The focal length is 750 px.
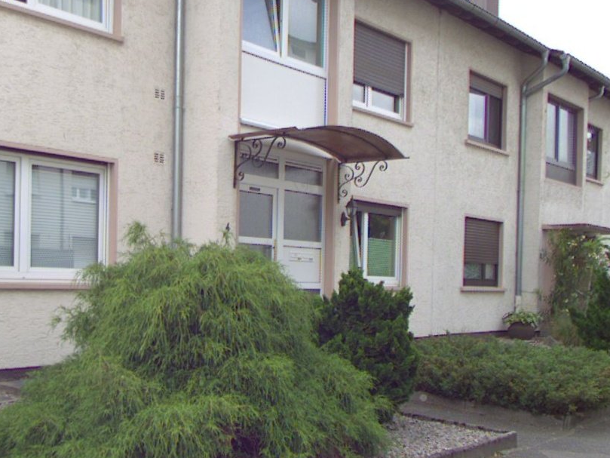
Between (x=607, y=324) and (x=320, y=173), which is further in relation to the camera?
(x=607, y=324)

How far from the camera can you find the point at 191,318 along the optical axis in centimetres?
452

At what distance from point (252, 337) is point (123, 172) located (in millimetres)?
4504

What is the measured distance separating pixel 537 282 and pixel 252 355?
13.8 m

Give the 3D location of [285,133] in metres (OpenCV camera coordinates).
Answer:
(-0.28, -1.17, 9.83)

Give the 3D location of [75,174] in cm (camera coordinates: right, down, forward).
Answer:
(-318, -75, 1010)

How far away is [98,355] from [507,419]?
5087 mm

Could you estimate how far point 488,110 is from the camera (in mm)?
16579

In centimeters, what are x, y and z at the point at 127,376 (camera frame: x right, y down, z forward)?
(-98, 79, 401)

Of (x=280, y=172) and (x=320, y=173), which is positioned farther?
(x=320, y=173)

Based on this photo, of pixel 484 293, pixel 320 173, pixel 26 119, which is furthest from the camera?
pixel 484 293

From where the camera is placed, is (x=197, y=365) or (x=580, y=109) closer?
(x=197, y=365)

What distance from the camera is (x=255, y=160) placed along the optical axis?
9.58m

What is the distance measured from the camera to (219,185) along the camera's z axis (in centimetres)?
882

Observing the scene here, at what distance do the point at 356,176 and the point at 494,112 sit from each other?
5.31 meters

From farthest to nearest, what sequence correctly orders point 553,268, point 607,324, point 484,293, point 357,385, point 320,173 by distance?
point 553,268 > point 484,293 > point 607,324 > point 320,173 > point 357,385

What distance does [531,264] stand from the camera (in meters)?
17.4

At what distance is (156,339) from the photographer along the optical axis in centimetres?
437

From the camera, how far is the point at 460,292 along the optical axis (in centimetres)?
1516

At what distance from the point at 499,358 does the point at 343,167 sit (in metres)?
3.49

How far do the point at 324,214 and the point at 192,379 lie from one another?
6593 millimetres

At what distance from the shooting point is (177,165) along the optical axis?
9.06 meters

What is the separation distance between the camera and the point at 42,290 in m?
7.53
